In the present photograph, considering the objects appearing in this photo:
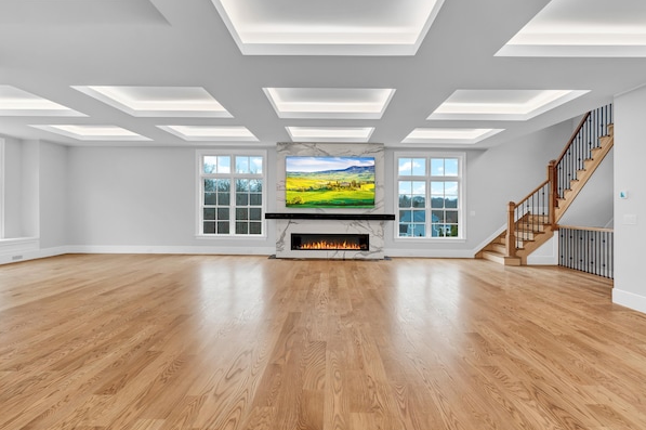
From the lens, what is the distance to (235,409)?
2.13 meters

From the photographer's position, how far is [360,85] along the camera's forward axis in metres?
4.73

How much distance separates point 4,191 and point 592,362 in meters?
11.0

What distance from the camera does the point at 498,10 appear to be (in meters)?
2.90

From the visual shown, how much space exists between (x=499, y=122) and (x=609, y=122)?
2.60 m

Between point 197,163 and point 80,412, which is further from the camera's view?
point 197,163

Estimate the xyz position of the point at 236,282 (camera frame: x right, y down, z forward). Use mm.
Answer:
(-1370, 1061, 5955)

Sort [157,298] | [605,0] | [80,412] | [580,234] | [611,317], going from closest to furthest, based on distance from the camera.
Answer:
[80,412] < [605,0] < [611,317] < [157,298] < [580,234]

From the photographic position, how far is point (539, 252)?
8.18 m

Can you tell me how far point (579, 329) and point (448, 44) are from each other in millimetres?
3060

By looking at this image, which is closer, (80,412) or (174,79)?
(80,412)

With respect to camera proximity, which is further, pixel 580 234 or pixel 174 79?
pixel 580 234

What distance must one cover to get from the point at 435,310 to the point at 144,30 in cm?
413

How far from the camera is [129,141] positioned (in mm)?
8925

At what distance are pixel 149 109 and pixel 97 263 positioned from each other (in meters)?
3.56

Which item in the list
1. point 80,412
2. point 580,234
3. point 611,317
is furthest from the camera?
point 580,234

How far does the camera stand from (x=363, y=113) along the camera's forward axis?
6490 millimetres

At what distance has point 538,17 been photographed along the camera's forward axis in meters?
3.52

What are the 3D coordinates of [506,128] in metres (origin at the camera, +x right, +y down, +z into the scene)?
(3.55, -1.67, 7.12)

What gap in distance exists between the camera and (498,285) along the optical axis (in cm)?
592

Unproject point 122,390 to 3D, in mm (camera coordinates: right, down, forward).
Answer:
(-1248, 1092, 2363)

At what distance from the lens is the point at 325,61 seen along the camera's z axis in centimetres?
395

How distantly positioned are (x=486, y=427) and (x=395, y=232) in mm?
7655
